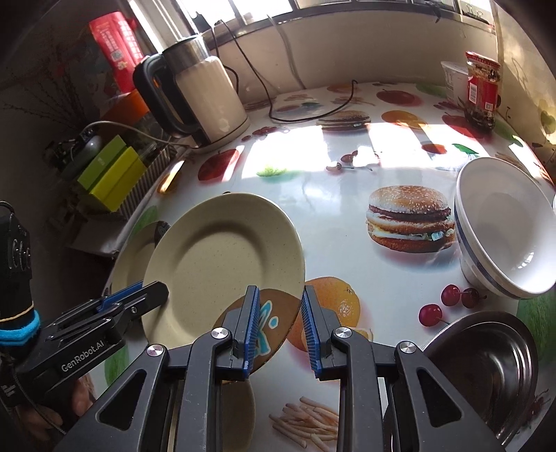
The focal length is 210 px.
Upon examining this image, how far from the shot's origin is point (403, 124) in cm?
26.0

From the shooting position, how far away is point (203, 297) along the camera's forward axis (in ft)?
0.48

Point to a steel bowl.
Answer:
(487, 365)

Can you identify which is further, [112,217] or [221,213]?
[112,217]

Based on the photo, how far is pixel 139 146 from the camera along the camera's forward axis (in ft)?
1.48

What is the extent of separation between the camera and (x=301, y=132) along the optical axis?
0.32 metres

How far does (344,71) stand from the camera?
0.39 m

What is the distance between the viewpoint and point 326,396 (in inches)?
4.81

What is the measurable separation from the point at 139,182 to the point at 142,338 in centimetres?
34.3

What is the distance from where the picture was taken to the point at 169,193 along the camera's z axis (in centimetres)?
35.8

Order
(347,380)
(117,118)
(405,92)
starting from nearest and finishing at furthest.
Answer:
(347,380) < (405,92) < (117,118)

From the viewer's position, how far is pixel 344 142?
0.27 m

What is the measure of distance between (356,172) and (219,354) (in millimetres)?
231

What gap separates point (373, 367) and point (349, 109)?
403mm

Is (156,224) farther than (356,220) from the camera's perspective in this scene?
Yes

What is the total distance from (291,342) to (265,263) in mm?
72

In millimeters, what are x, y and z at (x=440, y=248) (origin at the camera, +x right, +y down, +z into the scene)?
(146, 11, 150)

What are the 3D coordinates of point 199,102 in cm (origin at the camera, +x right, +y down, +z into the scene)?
(-14.2, -24.3, 31.3)
